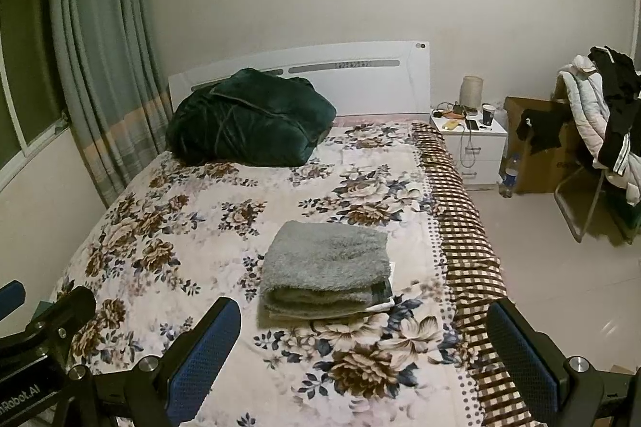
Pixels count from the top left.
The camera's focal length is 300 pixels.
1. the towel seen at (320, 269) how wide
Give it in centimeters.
About 29.8 cm, judging by the image.
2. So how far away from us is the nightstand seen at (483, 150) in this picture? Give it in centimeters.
Maybe 176.7 cm.
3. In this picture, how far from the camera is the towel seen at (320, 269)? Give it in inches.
It's roughly 26.4 in from the lens.
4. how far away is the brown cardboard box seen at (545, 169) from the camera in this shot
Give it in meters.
About 1.756 m.
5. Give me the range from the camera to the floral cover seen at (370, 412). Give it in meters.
Roughly 0.541 m.
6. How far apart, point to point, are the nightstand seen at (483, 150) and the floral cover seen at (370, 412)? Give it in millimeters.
About 1675 mm apart.
